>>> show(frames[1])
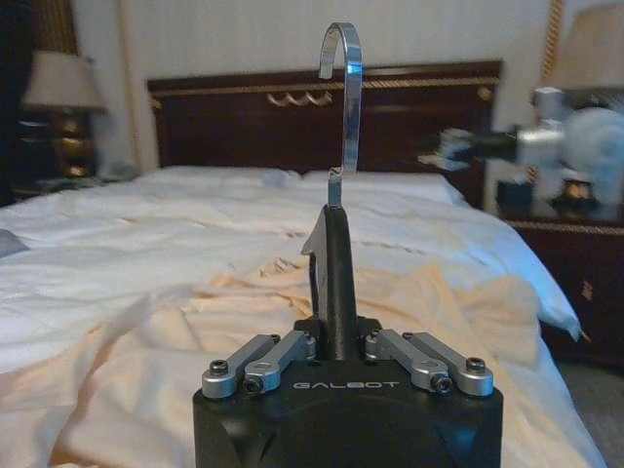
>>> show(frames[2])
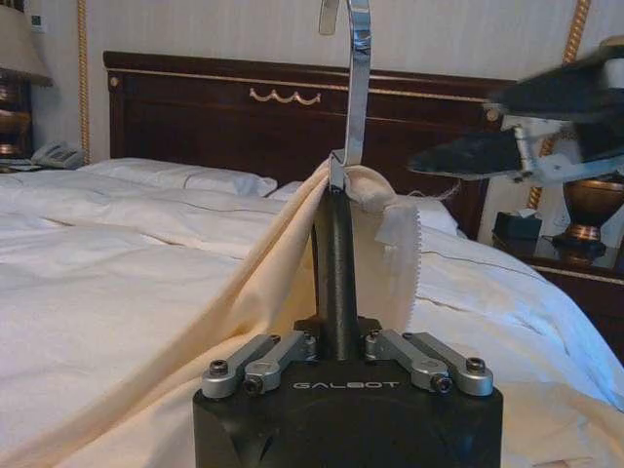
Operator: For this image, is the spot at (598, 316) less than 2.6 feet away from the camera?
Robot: Nope
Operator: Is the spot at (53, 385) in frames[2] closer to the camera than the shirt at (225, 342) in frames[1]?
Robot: Yep
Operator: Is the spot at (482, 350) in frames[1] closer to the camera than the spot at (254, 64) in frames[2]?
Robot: Yep
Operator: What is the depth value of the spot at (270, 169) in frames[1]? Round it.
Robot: 7 feet
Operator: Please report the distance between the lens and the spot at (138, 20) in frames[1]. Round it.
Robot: 7 feet
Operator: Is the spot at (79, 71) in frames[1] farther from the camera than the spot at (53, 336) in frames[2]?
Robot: Yep
